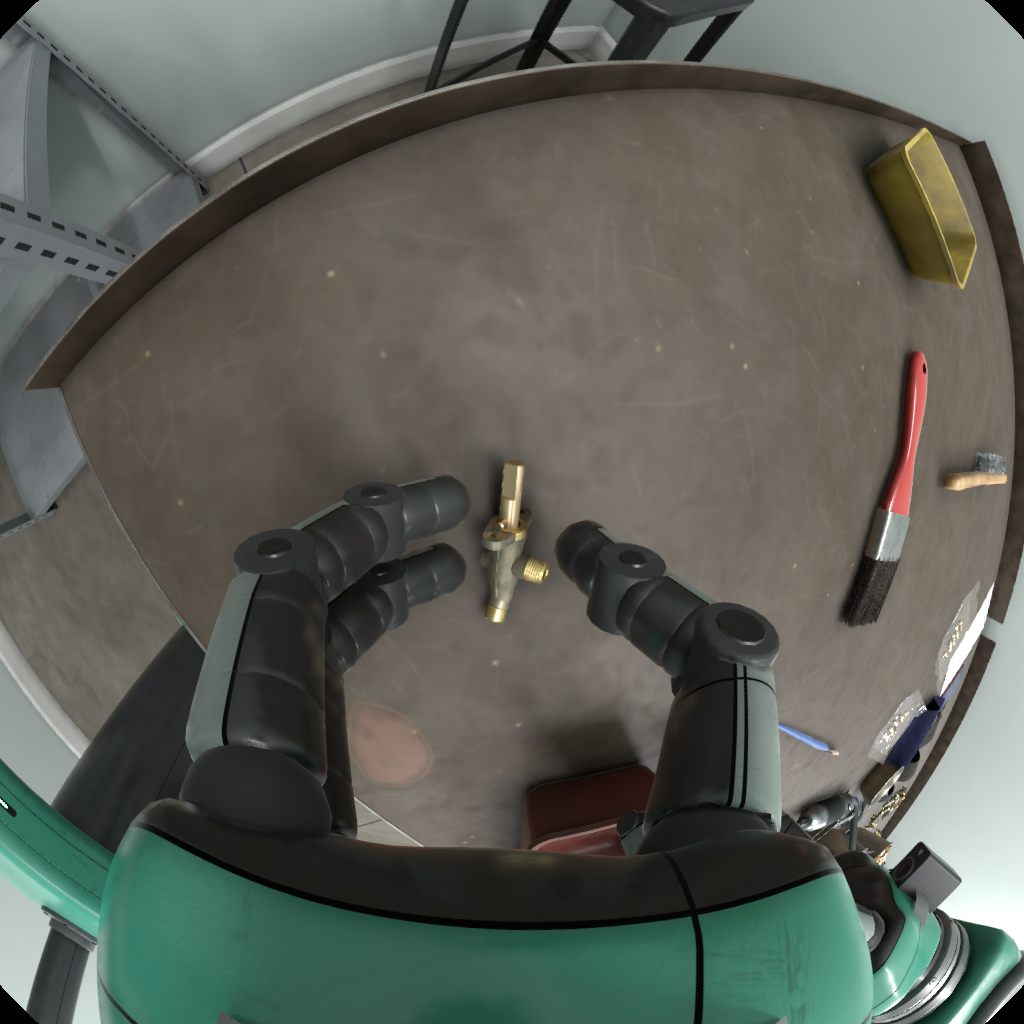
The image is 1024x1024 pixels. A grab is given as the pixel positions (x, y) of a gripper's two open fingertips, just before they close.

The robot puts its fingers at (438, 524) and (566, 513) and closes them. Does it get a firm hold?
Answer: Yes

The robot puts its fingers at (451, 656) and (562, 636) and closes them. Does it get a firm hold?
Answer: No

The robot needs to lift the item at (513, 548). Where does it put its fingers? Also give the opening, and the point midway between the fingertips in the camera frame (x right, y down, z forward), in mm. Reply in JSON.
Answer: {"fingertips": [[452, 547], [565, 533]], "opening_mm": 48, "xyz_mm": [-1, 12, 171]}

